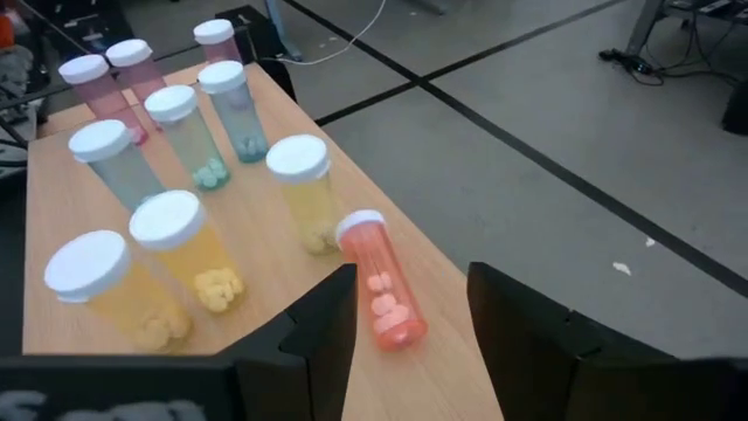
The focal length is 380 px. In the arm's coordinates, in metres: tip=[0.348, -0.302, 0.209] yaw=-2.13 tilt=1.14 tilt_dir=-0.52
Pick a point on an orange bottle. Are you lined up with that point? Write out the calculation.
Orange bottle: at (399, 323)
Where the gripper would land if lowered vertically: (416, 375)
Gap right in the image ≈ -0.006 m
Gap up in the image ≈ 0.017 m
Image right, in the arm's axes = (cos(yaw), sin(yaw)) = (cos(-2.13), sin(-2.13)) = (-0.531, -0.848)
Image up, in the arm's axes = (-sin(yaw), cos(yaw)) = (0.848, -0.531)
Move = gap right * image right + gap up * image up = -0.006 * (-0.531, -0.848) + 0.017 * (0.848, -0.531) = (0.018, -0.004) m
Target = tip + move = (0.348, -0.302) + (0.018, -0.004) = (0.366, -0.306) m
Length of the move = sqrt(0.018^2 + (-0.004)^2) = 0.018 m
Lined up (within 0.02 m)? 0.018 < 0.02, so yes
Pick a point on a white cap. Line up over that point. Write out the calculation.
White cap: at (89, 263)
Where the gripper would land if lowered vertically: (416, 375)
Gap right in the image ≈ -0.113 m
Gap up in the image ≈ 0.017 m
Image right, in the arm's axes = (cos(yaw), sin(yaw)) = (cos(-2.13), sin(-2.13)) = (-0.531, -0.848)
Image up, in the arm's axes = (-sin(yaw), cos(yaw)) = (0.848, -0.531)
Move = gap right * image right + gap up * image up = -0.113 * (-0.531, -0.848) + 0.017 * (0.848, -0.531) = (0.074, 0.087) m
Target = tip + move = (0.348, -0.302) + (0.074, 0.087) = (0.422, -0.215) m
Length of the move = sqrt(0.074^2 + 0.087^2) = 0.114 m
Lined up already (within 0.02 m)? 0.114 >= 0.02, so no
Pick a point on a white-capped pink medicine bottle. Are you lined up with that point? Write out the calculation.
White-capped pink medicine bottle: at (131, 53)
Where the gripper would land if lowered vertically: (416, 375)
Gap right in the image ≈ -0.177 m
Gap up in the image ≈ 0.190 m
Image right, in the arm's axes = (cos(yaw), sin(yaw)) = (cos(-2.13), sin(-2.13)) = (-0.531, -0.848)
Image up, in the arm's axes = (-sin(yaw), cos(yaw)) = (0.848, -0.531)
Move = gap right * image right + gap up * image up = -0.177 * (-0.531, -0.848) + 0.190 * (0.848, -0.531) = (0.255, 0.049) m
Target = tip + move = (0.348, -0.302) + (0.255, 0.049) = (0.603, -0.253) m
Length of the move = sqrt(0.255^2 + 0.049^2) = 0.260 m
Lined up (within 0.02 m)? 0.260 >= 0.02, so no
